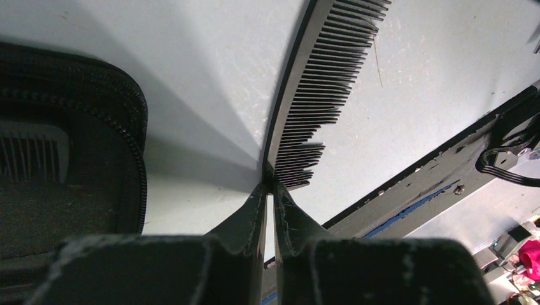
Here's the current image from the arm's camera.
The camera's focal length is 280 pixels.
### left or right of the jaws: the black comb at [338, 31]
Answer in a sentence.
In this image, the black comb at [338, 31] sits on the gripper's right.

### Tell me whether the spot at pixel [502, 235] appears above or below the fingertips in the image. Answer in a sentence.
The spot at pixel [502, 235] appears below the fingertips in the image.

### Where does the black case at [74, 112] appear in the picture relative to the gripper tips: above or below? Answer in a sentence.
In the picture, the black case at [74, 112] is above the gripper tips.

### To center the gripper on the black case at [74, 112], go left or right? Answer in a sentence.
The black case at [74, 112] is positioned to the gripper's left.

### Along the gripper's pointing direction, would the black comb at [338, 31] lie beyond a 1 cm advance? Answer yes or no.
yes

